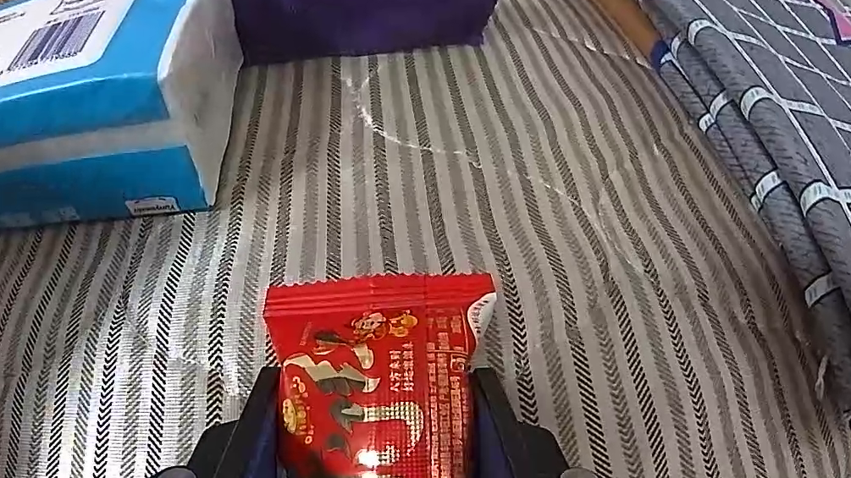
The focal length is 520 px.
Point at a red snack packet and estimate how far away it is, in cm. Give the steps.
Position in the image: (374, 355)
Opposite edges: (279, 423), (470, 427)
Apparent span = √((470 − 279)² + (427 − 423)²) = 191 px
Real span ≈ 3.8 cm
Depth = focal length × real span / apparent span = 520 × 3.8 / 191 = 10.3 cm
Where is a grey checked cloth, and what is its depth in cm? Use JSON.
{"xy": [798, 73], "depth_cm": 16.6}
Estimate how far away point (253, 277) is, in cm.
14.9
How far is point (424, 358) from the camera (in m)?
0.104
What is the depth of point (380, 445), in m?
0.095
